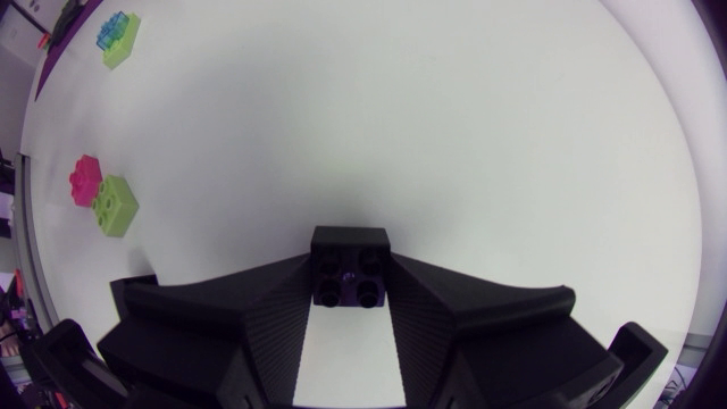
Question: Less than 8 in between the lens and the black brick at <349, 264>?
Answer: yep

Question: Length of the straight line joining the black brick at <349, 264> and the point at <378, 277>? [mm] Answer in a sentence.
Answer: In the real scene, the black brick at <349, 264> and the point at <378, 277> are separated by 13 mm, point to point.

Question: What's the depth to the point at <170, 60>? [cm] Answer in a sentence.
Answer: In this image, the depth of the point at <170, 60> is roughly 15.3 cm.

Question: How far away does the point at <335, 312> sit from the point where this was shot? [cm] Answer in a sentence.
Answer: Measured from the camera, the point at <335, 312> is 12.4 cm away.

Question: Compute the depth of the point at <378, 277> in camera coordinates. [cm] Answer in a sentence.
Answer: From the viewpoint of this photo, the point at <378, 277> is 10.1 cm away.

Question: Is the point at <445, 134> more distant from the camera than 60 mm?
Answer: yep

